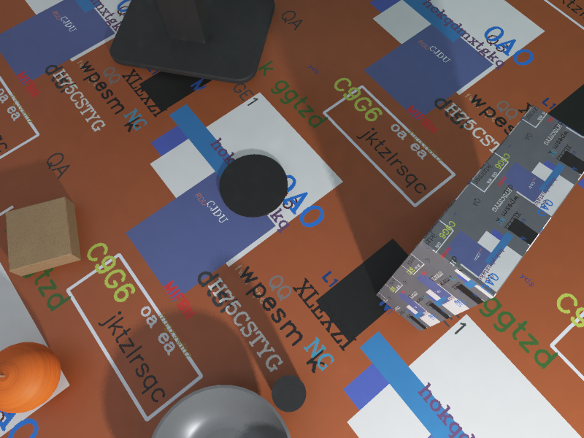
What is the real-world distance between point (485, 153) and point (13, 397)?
607mm

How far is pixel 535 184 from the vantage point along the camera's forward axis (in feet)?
1.119

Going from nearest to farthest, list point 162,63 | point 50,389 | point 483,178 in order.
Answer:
1. point 483,178
2. point 50,389
3. point 162,63

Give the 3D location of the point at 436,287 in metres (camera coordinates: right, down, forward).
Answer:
(0.123, 0.058, 0.371)

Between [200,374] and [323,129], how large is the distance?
1.137ft

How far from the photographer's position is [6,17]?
67.6 cm

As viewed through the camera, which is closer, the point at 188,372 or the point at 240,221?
the point at 188,372

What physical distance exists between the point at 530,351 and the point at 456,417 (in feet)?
0.373

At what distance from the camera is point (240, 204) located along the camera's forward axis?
554 millimetres

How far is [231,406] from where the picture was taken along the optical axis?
0.460m

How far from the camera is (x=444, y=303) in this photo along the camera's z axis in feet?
1.262

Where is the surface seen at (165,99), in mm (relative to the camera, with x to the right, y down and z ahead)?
(-179, -168, 617)

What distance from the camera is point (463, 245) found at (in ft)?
1.063

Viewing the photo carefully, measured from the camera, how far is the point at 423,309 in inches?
17.19

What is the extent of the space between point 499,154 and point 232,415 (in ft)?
1.193

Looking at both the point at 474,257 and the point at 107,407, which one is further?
the point at 107,407

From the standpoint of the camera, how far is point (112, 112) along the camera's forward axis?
2.004 feet

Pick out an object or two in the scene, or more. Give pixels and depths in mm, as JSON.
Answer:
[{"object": "box", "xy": [42, 236], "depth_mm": 518}]
